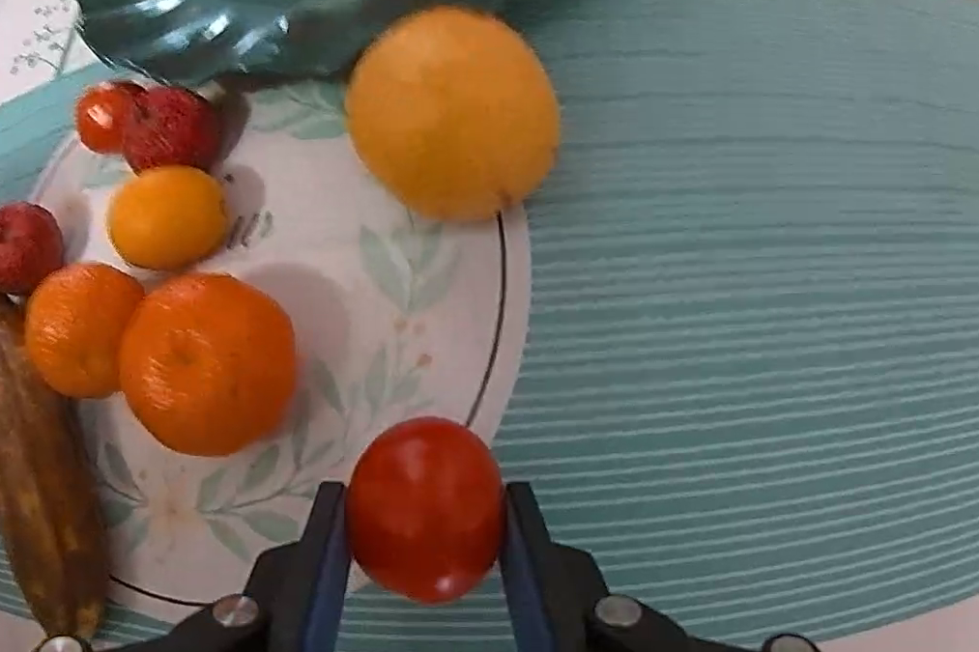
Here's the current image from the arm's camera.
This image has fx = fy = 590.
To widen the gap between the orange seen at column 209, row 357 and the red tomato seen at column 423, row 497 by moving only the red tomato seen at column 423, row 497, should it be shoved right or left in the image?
right
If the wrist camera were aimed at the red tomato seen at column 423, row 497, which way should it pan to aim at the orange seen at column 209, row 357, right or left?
left
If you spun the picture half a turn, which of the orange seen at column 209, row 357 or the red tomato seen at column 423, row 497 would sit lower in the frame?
the orange
